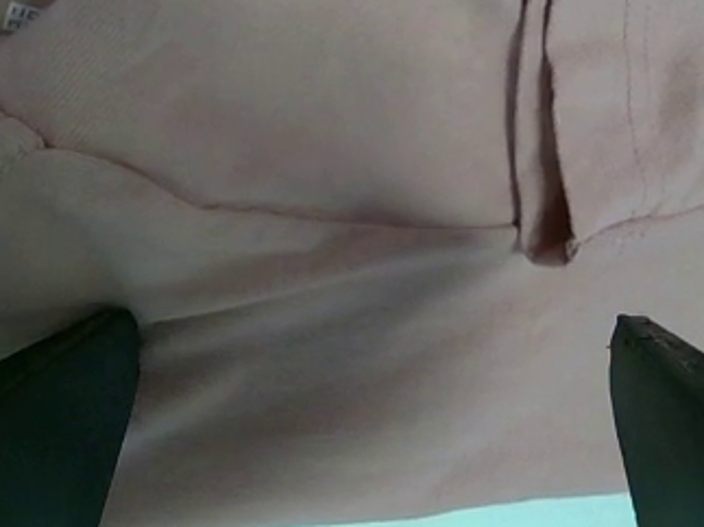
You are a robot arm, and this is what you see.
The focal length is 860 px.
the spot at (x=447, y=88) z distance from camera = 158 mm.
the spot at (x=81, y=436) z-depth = 129 mm.
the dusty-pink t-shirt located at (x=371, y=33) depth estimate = 146 mm.
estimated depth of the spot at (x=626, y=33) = 169 mm.
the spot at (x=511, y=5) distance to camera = 155 mm.
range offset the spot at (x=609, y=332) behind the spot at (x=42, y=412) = 100 mm.
